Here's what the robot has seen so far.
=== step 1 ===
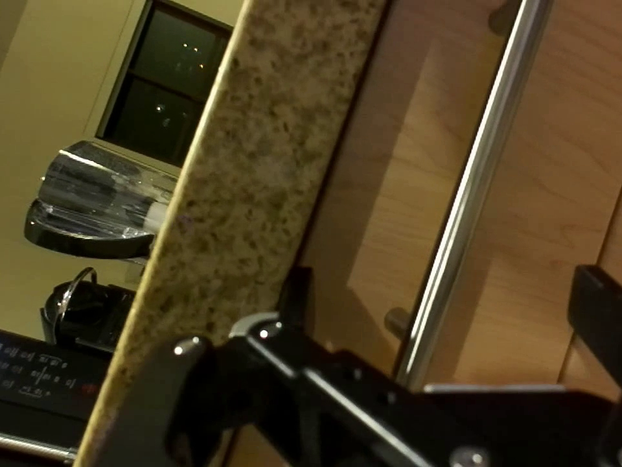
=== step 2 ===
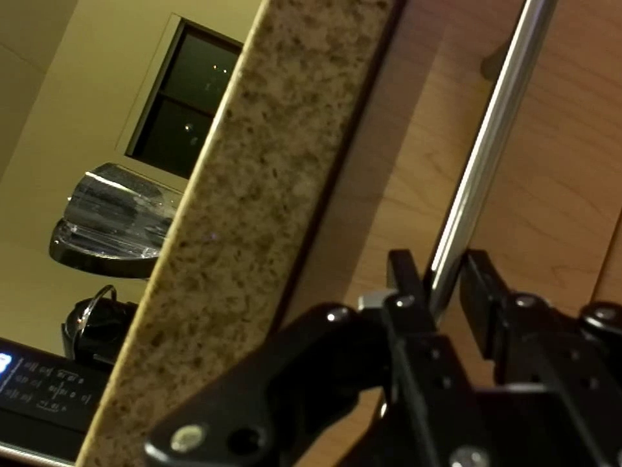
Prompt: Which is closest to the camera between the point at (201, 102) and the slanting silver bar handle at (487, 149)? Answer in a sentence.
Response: Measured from the camera, the closer of the point at (201, 102) and the slanting silver bar handle at (487, 149) is the slanting silver bar handle at (487, 149).

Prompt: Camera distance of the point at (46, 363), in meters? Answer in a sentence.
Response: From where the picture was taken, the point at (46, 363) is about 0.644 meters away.

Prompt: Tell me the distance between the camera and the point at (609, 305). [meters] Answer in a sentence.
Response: The photo places the point at (609, 305) at a depth of 0.117 meters.

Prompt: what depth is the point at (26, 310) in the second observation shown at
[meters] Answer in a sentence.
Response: The range from the camera to the point at (26, 310) in the second observation shown is 3.500 meters.

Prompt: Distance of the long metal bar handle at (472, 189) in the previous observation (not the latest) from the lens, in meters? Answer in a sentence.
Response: Relative to the camera, the long metal bar handle at (472, 189) in the previous observation (not the latest) sits at a depth of 0.156 meters.

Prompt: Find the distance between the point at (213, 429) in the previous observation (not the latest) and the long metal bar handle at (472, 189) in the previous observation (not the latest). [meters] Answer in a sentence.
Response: The Euclidean distance from the point at (213, 429) in the previous observation (not the latest) to the long metal bar handle at (472, 189) in the previous observation (not the latest) measures 0.107 meters.

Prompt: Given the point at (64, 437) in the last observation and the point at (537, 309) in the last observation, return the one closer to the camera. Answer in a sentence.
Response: Out of the point at (64, 437) in the last observation and the point at (537, 309) in the last observation, closest to the camera is the point at (537, 309) in the last observation.

